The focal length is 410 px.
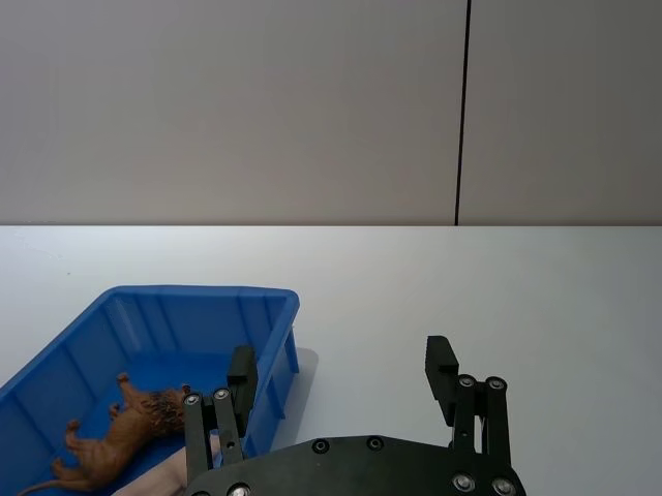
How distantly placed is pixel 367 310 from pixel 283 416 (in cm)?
14.6

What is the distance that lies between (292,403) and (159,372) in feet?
0.42

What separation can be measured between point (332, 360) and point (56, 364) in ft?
0.70

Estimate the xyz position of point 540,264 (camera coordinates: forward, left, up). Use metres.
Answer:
(0.452, -0.235, -0.018)

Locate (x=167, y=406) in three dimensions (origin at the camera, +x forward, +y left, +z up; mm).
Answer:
(292, 117, -114)

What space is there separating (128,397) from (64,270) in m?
0.32

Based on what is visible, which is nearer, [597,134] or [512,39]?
[512,39]

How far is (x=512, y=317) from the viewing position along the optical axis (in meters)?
0.39

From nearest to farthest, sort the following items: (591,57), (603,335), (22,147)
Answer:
(603,335), (591,57), (22,147)

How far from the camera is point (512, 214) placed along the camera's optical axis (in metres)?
0.53

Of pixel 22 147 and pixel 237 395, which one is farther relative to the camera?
pixel 22 147

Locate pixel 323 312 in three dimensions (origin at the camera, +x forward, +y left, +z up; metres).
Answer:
(0.419, 0.007, -0.066)

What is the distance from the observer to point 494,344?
14.20 inches

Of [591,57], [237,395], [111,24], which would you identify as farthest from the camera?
[111,24]

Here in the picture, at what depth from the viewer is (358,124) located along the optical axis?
0.51 m

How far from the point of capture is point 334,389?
335 mm

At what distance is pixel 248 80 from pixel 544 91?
34.5 centimetres

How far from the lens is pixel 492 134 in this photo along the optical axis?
19.08 inches

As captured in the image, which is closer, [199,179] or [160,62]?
[160,62]

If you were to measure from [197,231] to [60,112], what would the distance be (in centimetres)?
25.1

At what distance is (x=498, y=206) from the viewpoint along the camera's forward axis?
52.9 centimetres

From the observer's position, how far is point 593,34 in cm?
41.2

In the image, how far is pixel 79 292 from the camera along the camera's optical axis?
492 mm
